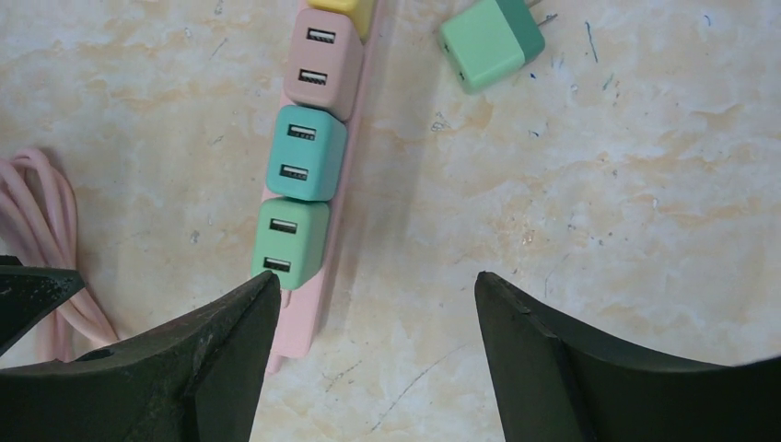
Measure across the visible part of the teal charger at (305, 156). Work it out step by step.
Real size ≈ 4.0 cm
Edges: (297, 198), (315, 109)
Size in the image = √((315 - 297)² + (198 - 109)²) = 91 px
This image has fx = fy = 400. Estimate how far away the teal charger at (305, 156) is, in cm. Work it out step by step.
Depth = focal length × real size / size in the image = 400 × 4.0 / 91 = 17.6 cm
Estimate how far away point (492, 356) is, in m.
0.128
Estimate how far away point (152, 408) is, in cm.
6.7
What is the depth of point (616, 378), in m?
0.061
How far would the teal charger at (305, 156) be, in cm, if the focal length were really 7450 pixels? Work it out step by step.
Depth = focal length × real size / size in the image = 7450 × 4.0 / 91 = 327.5 cm
